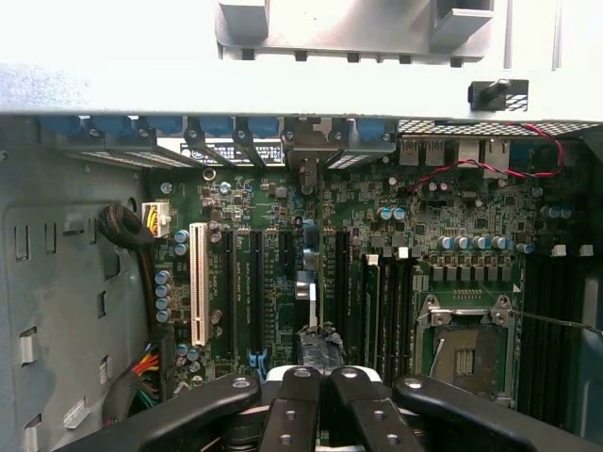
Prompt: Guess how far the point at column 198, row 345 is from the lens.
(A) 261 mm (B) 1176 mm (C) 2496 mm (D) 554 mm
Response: (A) 261 mm

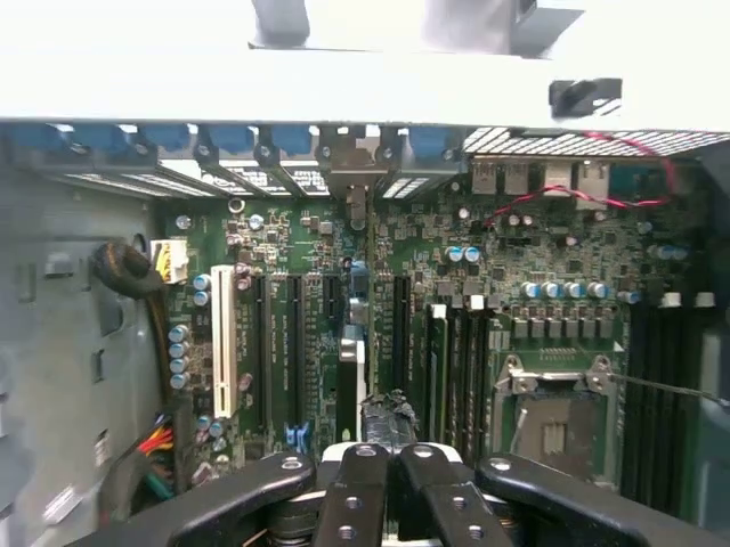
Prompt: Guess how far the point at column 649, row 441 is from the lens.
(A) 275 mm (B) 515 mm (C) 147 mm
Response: (A) 275 mm

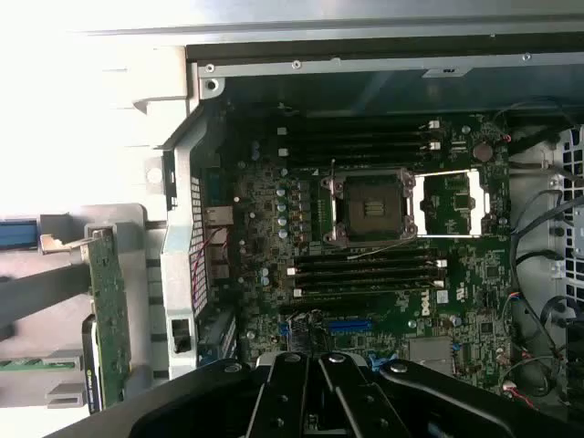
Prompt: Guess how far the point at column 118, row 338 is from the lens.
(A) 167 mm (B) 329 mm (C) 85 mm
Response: (B) 329 mm

